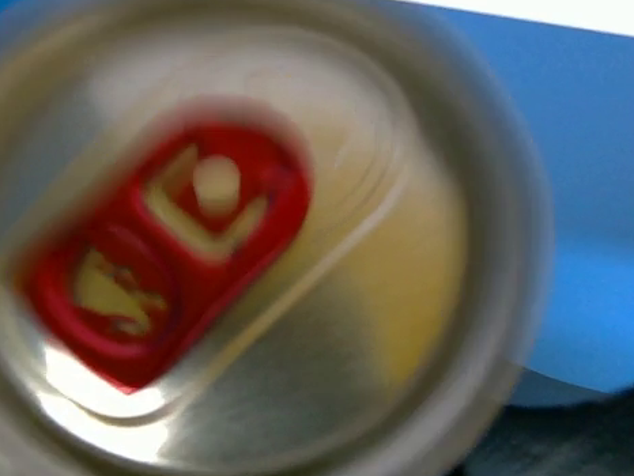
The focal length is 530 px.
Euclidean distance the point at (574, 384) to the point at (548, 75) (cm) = 11.5
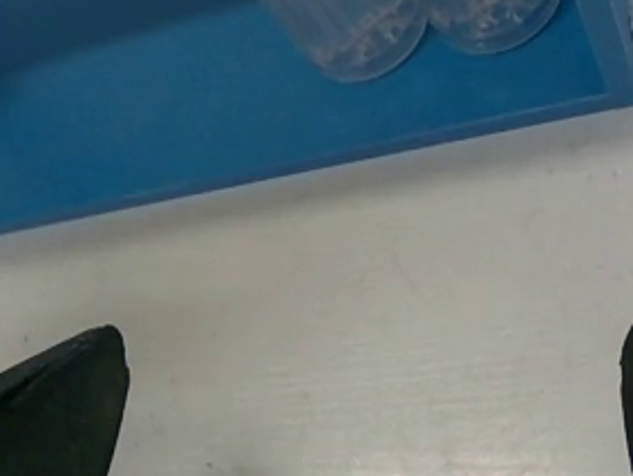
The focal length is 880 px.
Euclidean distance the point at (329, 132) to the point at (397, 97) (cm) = 3.7
